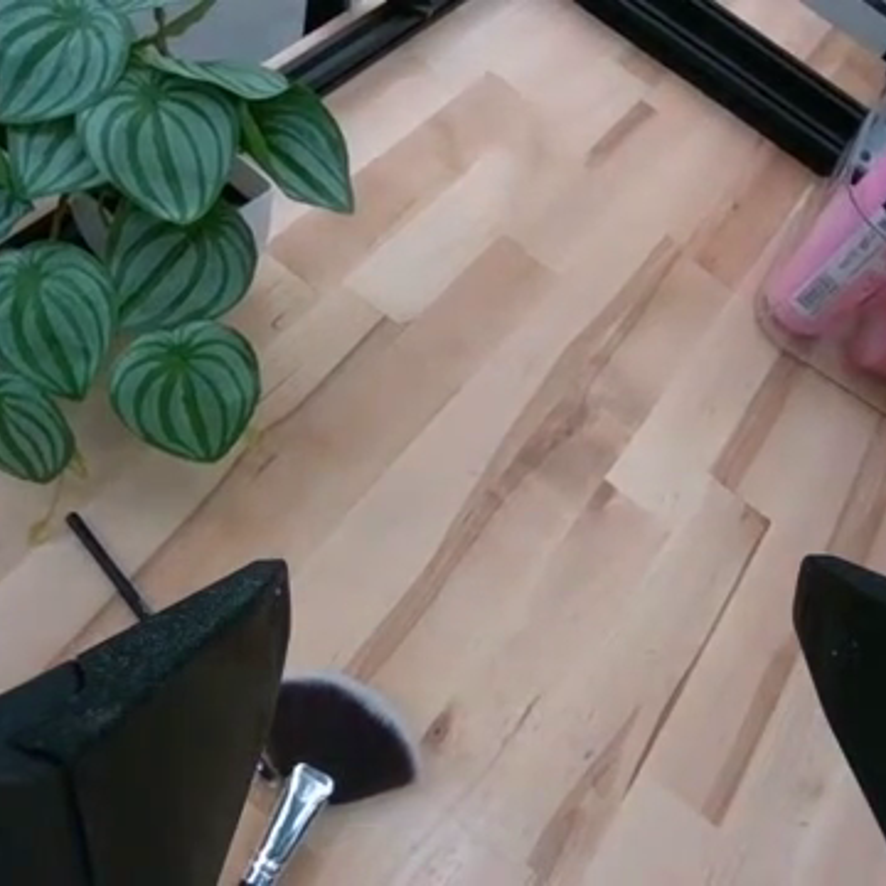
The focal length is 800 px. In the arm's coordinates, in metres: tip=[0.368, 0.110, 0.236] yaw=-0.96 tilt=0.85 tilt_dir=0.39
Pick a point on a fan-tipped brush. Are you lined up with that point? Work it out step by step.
Fan-tipped brush: pixel (331, 744)
Spot straight below the gripper: (351, 767)
Gap right in the image ≈ -0.009 m
Gap up in the image ≈ 0.008 m
Image right, in the arm's axes = (cos(yaw), sin(yaw)) = (cos(-0.96), sin(-0.96)) = (0.574, -0.819)
Image up, in the arm's axes = (-sin(yaw), cos(yaw)) = (0.819, 0.574)
Move = gap right · image right + gap up · image up = -0.009 · (0.574, -0.819) + 0.008 · (0.819, 0.574) = (0.001, 0.012) m
Target = tip + move = (0.368, 0.110) + (0.001, 0.012) = (0.369, 0.122) m
Length of the move = √(0.001² + 0.012²) = 0.012 m
Lined up (within 0.02 m)? 0.012 < 0.02, so yes
